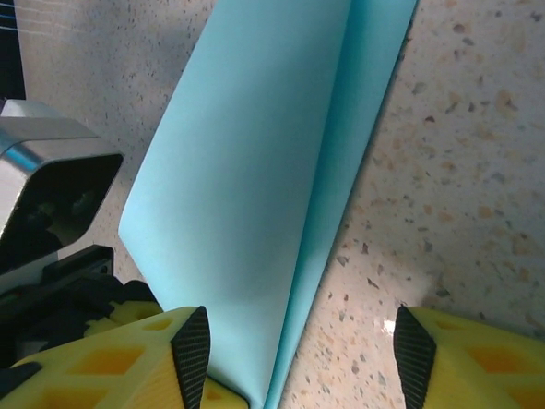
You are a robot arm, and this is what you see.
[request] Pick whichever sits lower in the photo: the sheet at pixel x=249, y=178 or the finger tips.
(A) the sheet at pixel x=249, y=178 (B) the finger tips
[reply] B
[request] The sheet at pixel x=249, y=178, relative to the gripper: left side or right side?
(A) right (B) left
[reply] B
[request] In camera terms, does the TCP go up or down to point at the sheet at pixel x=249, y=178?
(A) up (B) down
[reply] A
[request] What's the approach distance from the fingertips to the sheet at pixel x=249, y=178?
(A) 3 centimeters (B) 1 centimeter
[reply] A
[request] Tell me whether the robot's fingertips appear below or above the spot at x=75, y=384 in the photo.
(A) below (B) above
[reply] B
